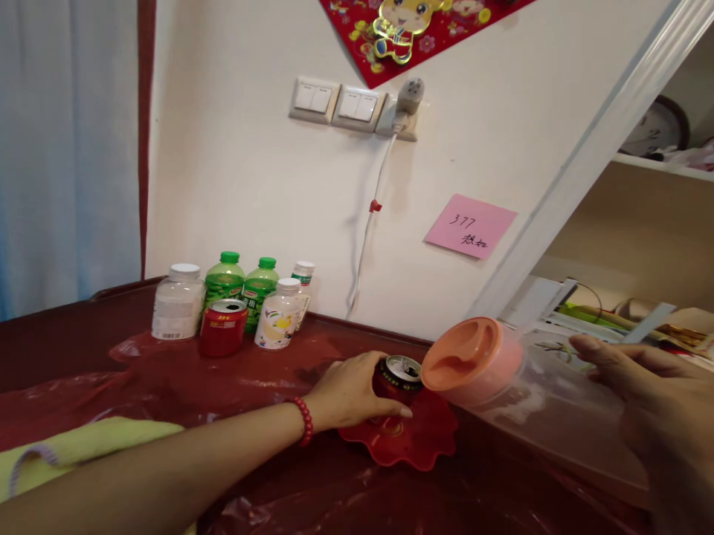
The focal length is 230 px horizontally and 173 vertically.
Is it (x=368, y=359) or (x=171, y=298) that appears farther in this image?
(x=171, y=298)

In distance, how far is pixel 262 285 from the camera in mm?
473

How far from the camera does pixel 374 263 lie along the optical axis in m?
0.544

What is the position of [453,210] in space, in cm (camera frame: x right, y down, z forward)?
(20.0, -15.8, 49.7)

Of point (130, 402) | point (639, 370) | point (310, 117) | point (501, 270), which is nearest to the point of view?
point (639, 370)

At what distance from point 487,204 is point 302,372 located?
1.807 ft

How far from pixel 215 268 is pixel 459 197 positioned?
1.690 feet

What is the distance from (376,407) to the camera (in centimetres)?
27.4

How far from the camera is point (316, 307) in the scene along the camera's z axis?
607 mm

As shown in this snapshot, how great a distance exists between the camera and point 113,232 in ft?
1.502

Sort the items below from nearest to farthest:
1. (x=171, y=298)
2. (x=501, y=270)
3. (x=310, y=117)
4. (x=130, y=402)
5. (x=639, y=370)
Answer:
(x=639, y=370) < (x=130, y=402) < (x=171, y=298) < (x=310, y=117) < (x=501, y=270)

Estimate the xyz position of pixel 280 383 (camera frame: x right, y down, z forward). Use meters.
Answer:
(-0.121, 0.239, 0.361)

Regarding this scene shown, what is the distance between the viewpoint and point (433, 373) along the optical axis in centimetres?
27.4

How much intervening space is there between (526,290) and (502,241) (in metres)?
0.213

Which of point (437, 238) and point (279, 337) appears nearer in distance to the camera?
point (279, 337)

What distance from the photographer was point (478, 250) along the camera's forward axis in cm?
51.7

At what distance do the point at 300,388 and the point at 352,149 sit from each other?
574 millimetres

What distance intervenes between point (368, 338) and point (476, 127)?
0.611 meters

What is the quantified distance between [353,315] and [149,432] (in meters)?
0.428

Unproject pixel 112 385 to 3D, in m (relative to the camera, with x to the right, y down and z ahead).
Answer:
(-0.320, 0.205, 0.295)

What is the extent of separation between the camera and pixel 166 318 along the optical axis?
1.237 feet

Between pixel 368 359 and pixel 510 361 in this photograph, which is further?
pixel 368 359

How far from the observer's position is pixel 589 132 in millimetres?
433
